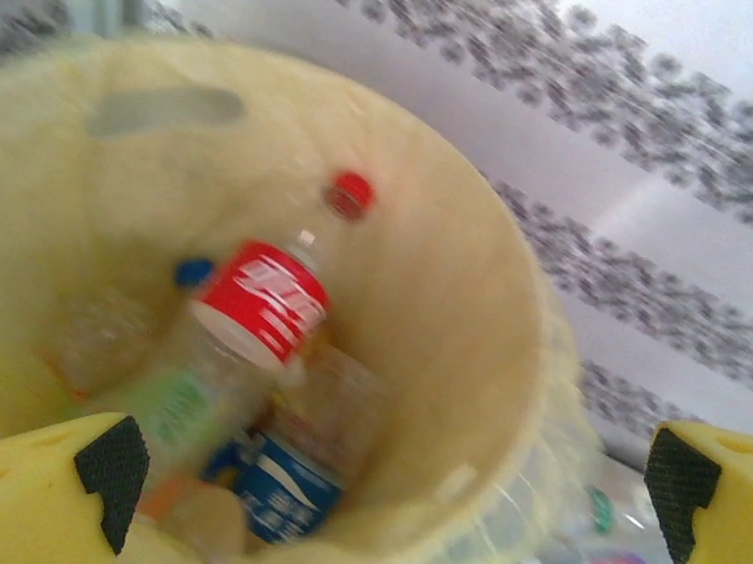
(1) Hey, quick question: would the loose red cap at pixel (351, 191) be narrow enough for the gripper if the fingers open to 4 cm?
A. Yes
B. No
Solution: A.
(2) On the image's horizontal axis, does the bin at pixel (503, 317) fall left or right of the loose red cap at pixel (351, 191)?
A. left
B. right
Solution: B.
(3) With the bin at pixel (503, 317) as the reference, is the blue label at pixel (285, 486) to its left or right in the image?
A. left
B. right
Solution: A.
